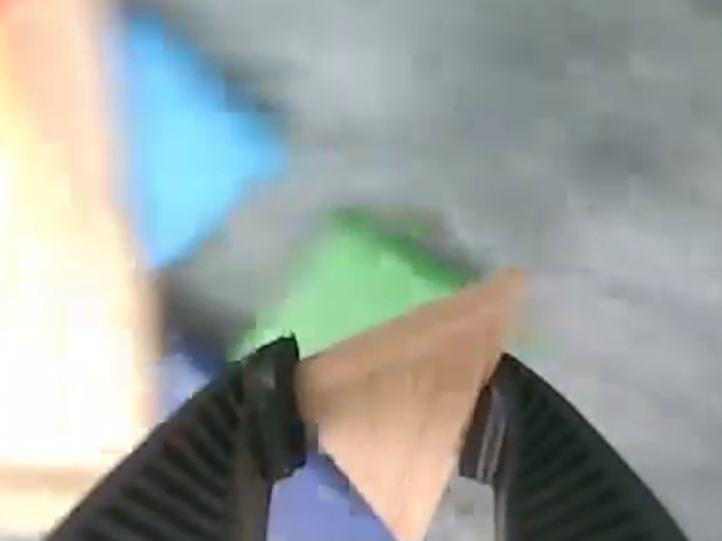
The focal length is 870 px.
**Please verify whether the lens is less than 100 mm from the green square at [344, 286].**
no

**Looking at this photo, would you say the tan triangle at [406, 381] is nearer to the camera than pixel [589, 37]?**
yes

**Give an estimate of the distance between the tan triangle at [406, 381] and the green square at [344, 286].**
about 44 mm

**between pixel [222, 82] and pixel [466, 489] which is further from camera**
pixel [466, 489]

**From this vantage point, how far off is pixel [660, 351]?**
about 163 mm

